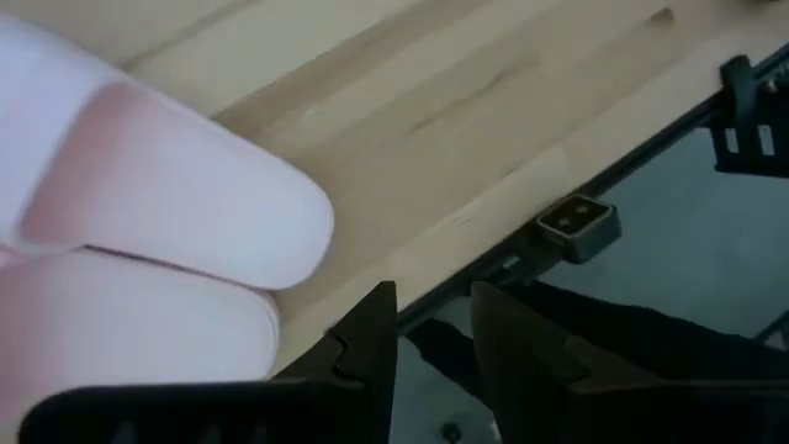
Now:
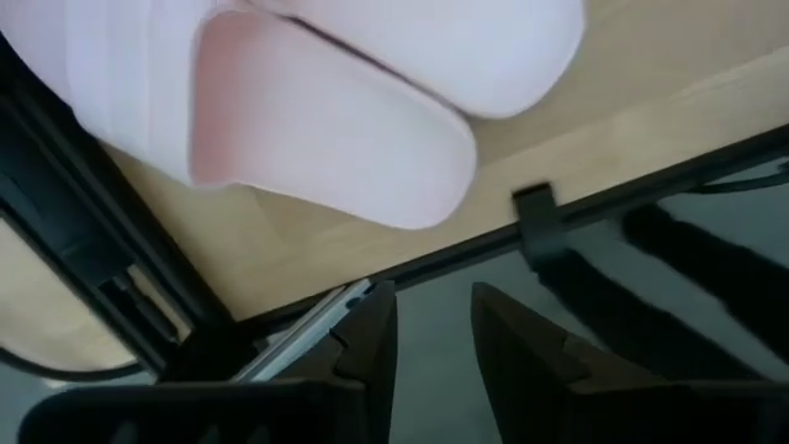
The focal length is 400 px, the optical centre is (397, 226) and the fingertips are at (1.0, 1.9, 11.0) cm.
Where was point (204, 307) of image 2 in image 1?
out of view
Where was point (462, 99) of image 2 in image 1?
[258, 280]
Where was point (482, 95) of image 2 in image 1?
[272, 272]
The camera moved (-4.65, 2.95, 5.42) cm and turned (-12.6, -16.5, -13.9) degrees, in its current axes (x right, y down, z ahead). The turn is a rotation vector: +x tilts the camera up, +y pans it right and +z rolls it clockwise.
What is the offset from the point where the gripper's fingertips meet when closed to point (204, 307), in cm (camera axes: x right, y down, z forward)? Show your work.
Same point in image 1: out of view, so can't triangulate
Depth ≈ 27.5 cm
Right of the camera ≈ -13.4 cm
Down from the camera ≈ 5.7 cm
Offset = (right, down, depth) − fingertips = (-13.4, 5.7, 27.5) − (1.0, 1.9, 11.0) = (-14.4, 3.8, 16.5) cm
If I closed now, would that point be between the fingertips? no
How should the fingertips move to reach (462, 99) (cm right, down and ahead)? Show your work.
Same point in image 1: (258, 280)
Lens distortion: small
With the camera's turn undone = (258, 280) rotated by (12.6, 16.5, 13.9) degrees = (380, 172)
Parallax in x = 380 − 462 = -82 px
Pixels from centre = 380 − 397 = -17 px
Depth = (focal length × move right − pixels from centre × move ahead) ÷ parallax = (400 × (-4.65) − (-17) × 5.42) ÷ (-82) = (-1860 − (-92.14)) ÷ (-82) = -1767.86 ÷ (-82) = 21.6 cm
Right of the camera = (x − centre x) × depth ÷ focal length = (462 − 397) × 21.6 ÷ 400 = 3.5 cm
Down from the camera = (y − centre y) × depth ÷ focal length = (99 − 226) × 21.6 ÷ 400 = -6.9 cm
Offset = (right, down, depth) − fingertips = (3.5, -6.9, 21.6) − (1.0, 1.9, 11.0) = (2.5, -8.8, 10.6) cm
If I closed now, would that point be between the fingertips? no
